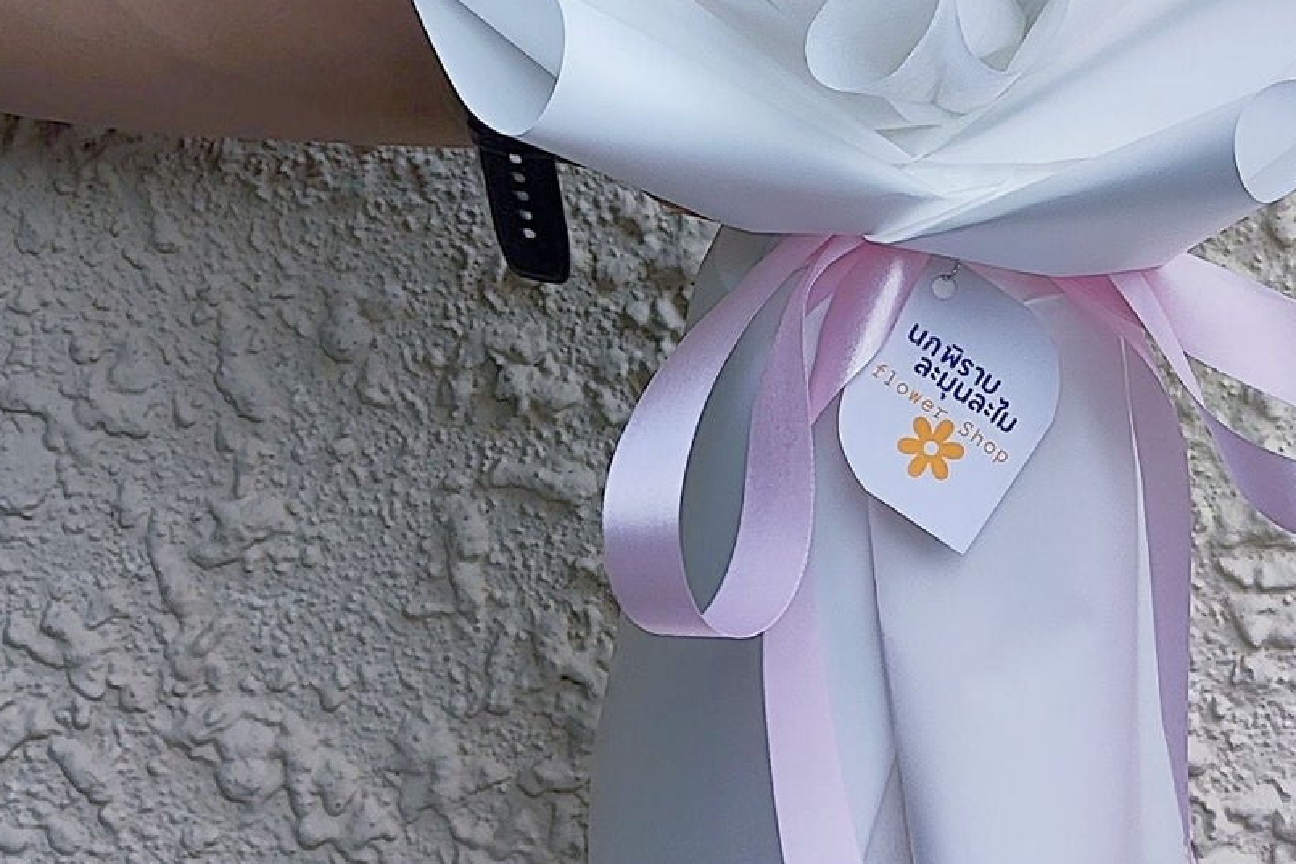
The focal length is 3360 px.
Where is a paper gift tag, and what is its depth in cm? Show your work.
Pixel: (950, 404)
Opposite edges: (913, 522), (992, 282)
Size in the image = √((992 − 913)² + (522 − 282)²) = 253 px
Physical size ≈ 6.0 cm
Depth = focal length × physical size ÷ size in the image = 3360 × 6.0 ÷ 253 = 79.7 cm
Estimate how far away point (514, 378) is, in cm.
99.5
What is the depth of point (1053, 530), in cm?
82.6
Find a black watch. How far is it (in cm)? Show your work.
Pixel: (522, 203)
Opposite edges: (469, 111), (553, 282)
Size in the image = √((553 − 469)² + (282 − 111)²) = 191 px
Physical size ≈ 5.1 cm
Depth = focal length × physical size ÷ size in the image = 3360 × 5.1 ÷ 191 = 89.7 cm
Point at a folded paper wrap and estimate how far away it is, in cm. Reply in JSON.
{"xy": [907, 16], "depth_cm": 74.8}
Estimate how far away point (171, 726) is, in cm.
100.3
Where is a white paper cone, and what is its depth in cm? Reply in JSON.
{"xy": [920, 742], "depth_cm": 82.2}
